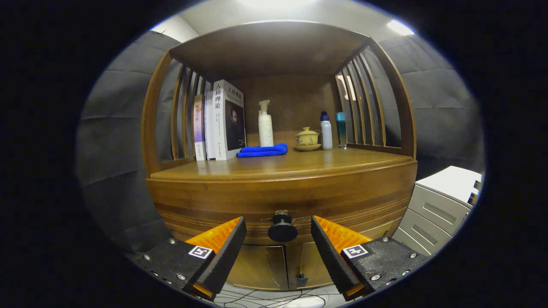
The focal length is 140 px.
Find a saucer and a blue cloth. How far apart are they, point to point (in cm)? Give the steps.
Saucer: pixel (303, 148), depth ~ 40.7 cm
Blue cloth: pixel (278, 150), depth ~ 37.3 cm
Difference across the image ~ 7.3 cm
Depth difference = 40.7 - 37.3 = 3.4 cm
Straight-line distance = sqrt(difference across the image**2 + depth difference**2) = sqrt(7.3**2 + 3.4**2) = 8.1 cm
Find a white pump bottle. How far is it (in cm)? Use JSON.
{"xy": [265, 119], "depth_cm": 43.6}
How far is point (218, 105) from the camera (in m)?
0.336
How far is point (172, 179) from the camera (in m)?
0.189
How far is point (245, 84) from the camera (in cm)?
50.1
